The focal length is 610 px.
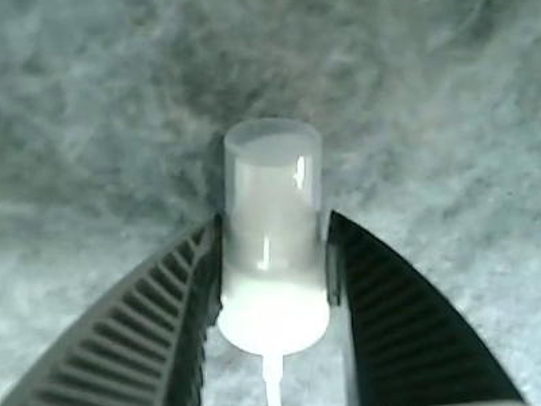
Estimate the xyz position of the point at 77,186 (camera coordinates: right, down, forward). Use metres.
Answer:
(-0.034, -0.003, 0.109)

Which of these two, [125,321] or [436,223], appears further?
[436,223]

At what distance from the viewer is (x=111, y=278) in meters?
0.123

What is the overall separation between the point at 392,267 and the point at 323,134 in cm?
2.9

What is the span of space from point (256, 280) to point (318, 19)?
2.05 inches

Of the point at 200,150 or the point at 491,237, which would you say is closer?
the point at 200,150

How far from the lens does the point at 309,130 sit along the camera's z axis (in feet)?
0.383

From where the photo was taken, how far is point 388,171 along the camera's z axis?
0.432ft

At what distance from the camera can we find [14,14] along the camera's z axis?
3.58 inches

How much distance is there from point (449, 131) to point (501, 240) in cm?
4.2

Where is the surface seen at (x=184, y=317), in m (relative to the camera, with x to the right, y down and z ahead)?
(-0.014, 0.019, 0.105)

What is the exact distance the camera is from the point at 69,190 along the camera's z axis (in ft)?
0.358

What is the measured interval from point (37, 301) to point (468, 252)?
10.2cm

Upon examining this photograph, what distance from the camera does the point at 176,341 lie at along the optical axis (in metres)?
0.100

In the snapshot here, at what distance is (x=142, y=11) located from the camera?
3.80 inches

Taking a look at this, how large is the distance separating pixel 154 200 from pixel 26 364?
1.72 inches

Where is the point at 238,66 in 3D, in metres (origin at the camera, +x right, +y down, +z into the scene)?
(-0.006, -0.024, 0.107)

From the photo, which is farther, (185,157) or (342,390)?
(342,390)

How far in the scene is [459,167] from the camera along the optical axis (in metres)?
0.139

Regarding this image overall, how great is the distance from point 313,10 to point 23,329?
0.082 m

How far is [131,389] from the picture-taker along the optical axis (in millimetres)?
90
